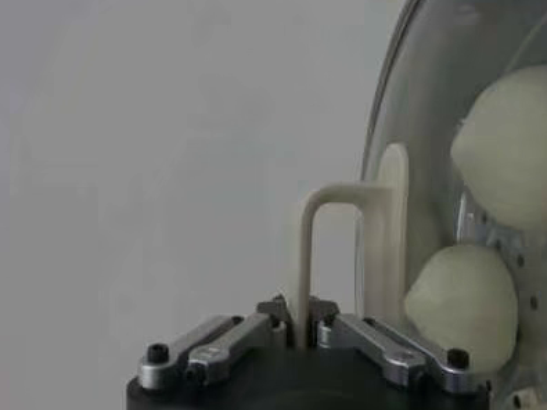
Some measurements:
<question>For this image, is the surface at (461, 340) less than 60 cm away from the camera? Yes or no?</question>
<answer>yes</answer>
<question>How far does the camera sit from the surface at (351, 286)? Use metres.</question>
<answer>0.521 m</answer>
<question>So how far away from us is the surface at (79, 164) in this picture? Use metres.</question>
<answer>0.507 m</answer>
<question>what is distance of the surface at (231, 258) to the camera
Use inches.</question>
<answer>20.2 in</answer>
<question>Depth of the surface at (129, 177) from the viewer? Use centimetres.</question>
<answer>51.2 cm</answer>
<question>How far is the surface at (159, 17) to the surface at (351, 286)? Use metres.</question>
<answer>0.381 m</answer>
